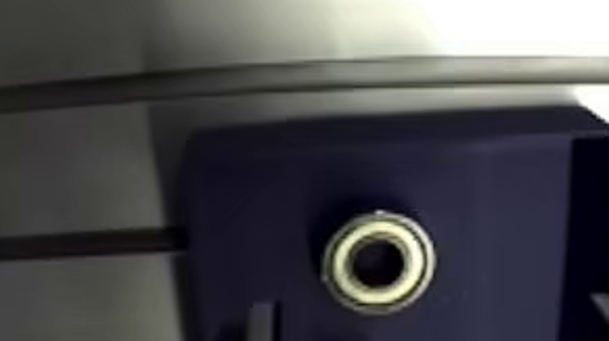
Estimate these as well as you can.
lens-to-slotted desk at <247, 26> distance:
0.231 m
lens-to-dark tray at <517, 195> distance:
0.247 m
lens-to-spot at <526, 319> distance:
0.262 m
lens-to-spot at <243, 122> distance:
0.240 m
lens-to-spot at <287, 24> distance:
0.232 m
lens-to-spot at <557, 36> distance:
0.237 m
